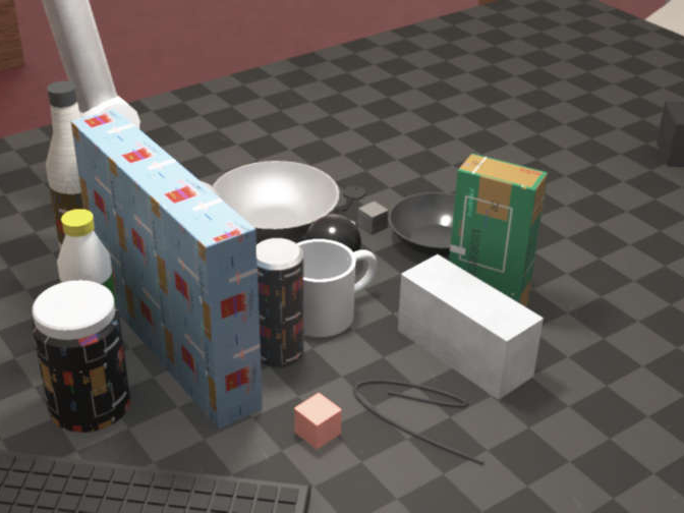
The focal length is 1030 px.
Find the depth of the block at pixel [373, 218]. Roughly is fine. 1272 millimeters
Find the depth of the point at [646, 151]. Roughly is fine. 1474 millimeters
Find the depth of the can at pixel [280, 302]. Roughly is fine. 1023 millimeters
Find the depth of the box at pixel [175, 264]. Roughly is fine. 948 millimeters
Find the depth of the point at [264, 337]. Roughly is fine. 1053 millimeters
Find the depth of the point at [62, 253]. Roughly is fine. 1014 millimeters
For this photo, is the point at [439, 285] or the bowl at pixel [424, 222] closer to the camera? the point at [439, 285]
